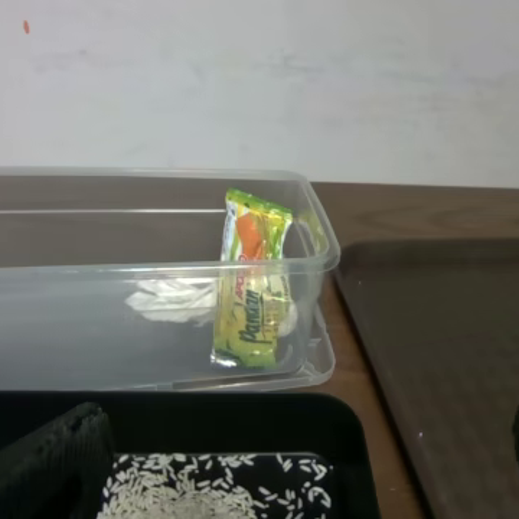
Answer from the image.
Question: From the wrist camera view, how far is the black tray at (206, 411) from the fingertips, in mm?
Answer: about 177 mm

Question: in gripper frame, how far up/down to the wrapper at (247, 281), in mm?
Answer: down by 57 mm

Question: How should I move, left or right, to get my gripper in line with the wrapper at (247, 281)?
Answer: left

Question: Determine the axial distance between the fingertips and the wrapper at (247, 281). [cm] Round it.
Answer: about 16 cm

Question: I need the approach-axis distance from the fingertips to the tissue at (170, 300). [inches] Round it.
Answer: about 6 in

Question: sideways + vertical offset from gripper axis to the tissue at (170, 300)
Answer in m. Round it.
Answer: left by 0.08 m; down by 0.06 m

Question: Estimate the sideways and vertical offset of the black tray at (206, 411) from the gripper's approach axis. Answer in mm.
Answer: left by 56 mm; down by 114 mm

